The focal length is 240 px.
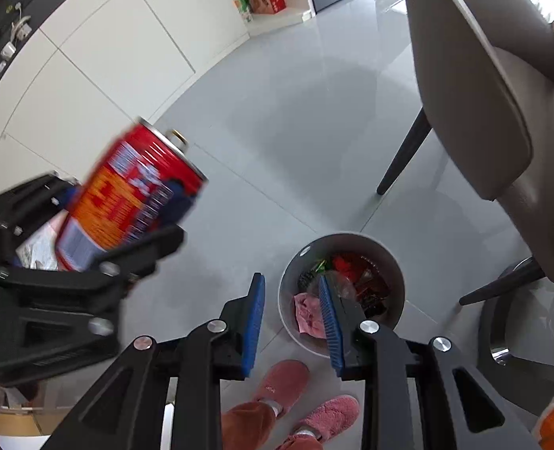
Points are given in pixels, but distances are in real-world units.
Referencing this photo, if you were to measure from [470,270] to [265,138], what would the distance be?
0.839 m

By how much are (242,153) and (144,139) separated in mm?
832

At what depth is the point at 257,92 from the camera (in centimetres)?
99.3

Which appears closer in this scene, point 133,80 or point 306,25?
point 133,80

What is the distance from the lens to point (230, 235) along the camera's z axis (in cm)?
79.5

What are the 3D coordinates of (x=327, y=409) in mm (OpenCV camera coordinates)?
(126, 498, 509)

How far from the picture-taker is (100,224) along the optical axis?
0.310 ft

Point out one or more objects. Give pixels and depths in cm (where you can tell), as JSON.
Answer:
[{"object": "round trash bin", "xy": [395, 267], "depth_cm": 39.5}, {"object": "dining chair", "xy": [502, 96]}]

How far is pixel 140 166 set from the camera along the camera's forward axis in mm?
98

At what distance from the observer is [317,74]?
93.8 centimetres

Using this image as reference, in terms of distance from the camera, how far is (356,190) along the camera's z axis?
726 millimetres

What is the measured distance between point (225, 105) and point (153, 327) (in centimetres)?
99.3

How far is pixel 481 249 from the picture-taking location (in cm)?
55.3

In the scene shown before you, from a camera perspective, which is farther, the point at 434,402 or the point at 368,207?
the point at 368,207

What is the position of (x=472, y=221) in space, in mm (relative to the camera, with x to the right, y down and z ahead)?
(613, -8, 586)

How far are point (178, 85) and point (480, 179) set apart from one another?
141.5 cm

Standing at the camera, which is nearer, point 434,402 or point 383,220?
point 434,402

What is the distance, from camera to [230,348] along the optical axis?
2.88 inches
